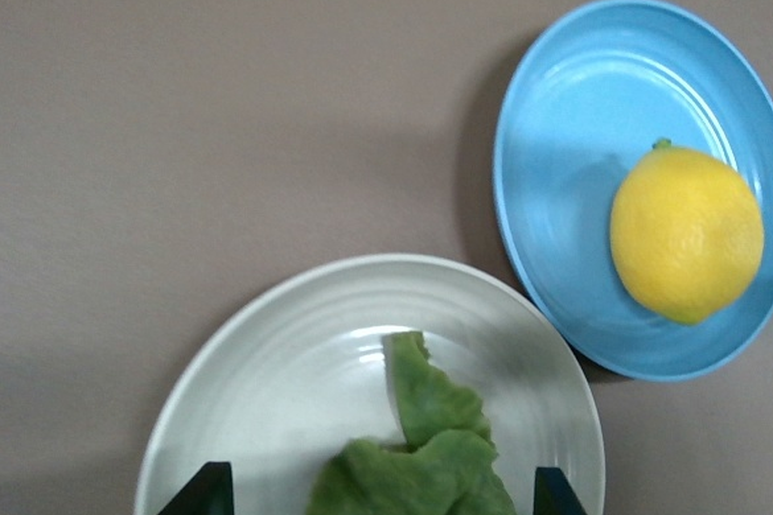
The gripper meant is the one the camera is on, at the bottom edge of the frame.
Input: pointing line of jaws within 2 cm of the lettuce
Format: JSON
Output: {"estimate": false}
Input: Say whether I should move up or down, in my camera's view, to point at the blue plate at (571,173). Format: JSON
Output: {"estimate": "up"}
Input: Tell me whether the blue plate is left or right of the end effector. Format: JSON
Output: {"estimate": "right"}
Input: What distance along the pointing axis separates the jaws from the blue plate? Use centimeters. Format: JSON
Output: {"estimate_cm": 11.3}
